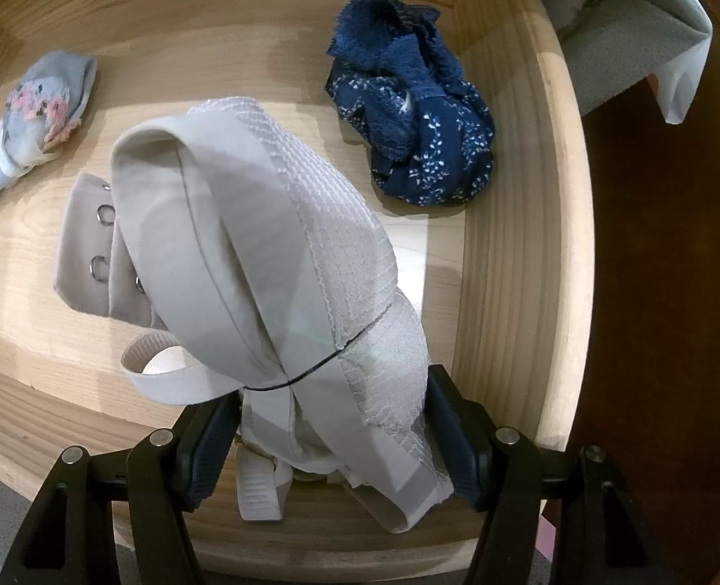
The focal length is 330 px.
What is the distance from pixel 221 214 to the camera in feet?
0.191

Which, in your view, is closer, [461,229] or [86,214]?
[86,214]

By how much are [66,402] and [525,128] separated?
0.292 meters

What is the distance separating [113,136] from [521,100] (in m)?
0.213

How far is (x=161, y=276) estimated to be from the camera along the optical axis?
0.204 feet

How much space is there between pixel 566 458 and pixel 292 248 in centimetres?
9.3

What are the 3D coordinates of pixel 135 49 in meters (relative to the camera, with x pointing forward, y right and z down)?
(0.130, -0.140, -0.158)

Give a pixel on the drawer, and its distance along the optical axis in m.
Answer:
[517,255], 0.122 m

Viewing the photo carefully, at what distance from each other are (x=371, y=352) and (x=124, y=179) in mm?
72

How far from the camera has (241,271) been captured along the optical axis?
0.065 metres

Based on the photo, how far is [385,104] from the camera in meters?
0.113

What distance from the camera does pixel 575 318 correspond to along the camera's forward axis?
0.300 feet

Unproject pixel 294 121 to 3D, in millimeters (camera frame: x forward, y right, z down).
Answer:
(151, -33, -88)

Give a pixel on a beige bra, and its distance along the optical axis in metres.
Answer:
(249, 239), 0.062 metres

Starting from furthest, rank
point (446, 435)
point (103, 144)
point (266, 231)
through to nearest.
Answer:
point (103, 144) > point (446, 435) > point (266, 231)

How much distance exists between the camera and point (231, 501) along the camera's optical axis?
100 millimetres

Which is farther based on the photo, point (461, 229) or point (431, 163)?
point (461, 229)

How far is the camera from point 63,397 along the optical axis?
137mm

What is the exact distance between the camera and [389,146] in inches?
4.90
